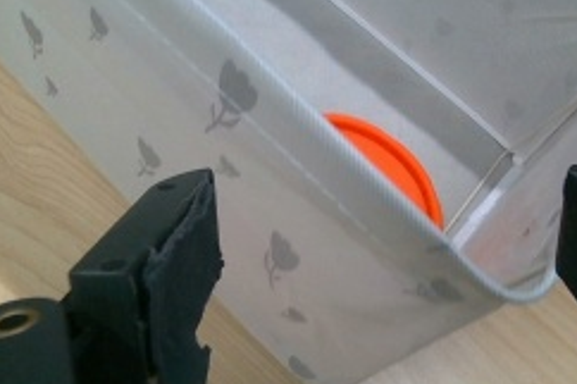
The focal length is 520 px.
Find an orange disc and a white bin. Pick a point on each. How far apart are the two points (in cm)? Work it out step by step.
Orange disc: pixel (377, 144), depth ≈ 41.3 cm
White bin: pixel (325, 25), depth ≈ 47.0 cm
Difference in the image plane ≈ 11.9 cm
Depth difference = 47.0 - 41.3 = 5.7 cm
Total distance = sqrt(difference in the image plane^2 + depth difference^2) = sqrt(11.9^2 + 5.7^2) = 13.2 cm
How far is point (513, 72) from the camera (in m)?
0.419
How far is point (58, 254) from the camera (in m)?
0.305
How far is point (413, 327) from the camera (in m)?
0.198
